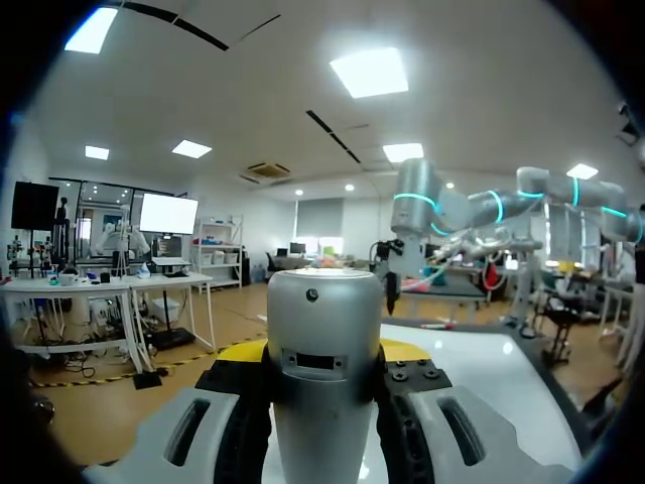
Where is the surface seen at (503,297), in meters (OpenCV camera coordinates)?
(3.989, 1.098, 3.543)

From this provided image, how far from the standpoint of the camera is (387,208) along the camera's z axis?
16.382 feet

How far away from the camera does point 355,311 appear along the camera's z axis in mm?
76

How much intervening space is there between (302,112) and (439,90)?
157.2 cm

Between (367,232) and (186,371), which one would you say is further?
(367,232)

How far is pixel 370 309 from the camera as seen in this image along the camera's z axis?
80 millimetres

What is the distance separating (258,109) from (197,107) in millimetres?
784

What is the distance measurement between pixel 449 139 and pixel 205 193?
489.1 cm

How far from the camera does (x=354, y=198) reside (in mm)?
5332

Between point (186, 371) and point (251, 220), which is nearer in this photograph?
point (186, 371)

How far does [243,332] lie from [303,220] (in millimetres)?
4002

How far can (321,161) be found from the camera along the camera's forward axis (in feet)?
12.135

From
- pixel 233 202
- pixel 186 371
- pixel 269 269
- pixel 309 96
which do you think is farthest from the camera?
pixel 269 269

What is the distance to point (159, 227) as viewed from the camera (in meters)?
1.551

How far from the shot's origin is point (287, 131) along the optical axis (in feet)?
8.543

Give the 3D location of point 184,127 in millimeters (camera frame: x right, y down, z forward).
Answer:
(-1984, -1698, 2113)

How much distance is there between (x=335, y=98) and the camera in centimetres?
187.4

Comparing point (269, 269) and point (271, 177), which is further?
point (269, 269)

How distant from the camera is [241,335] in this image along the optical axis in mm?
2204

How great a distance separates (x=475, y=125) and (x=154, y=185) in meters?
6.360

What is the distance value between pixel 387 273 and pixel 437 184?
0.249m

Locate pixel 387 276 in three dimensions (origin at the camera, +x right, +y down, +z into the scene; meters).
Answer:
(0.135, 0.061, 0.468)

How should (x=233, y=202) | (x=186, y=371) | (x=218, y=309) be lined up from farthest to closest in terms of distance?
(x=233, y=202) > (x=218, y=309) > (x=186, y=371)
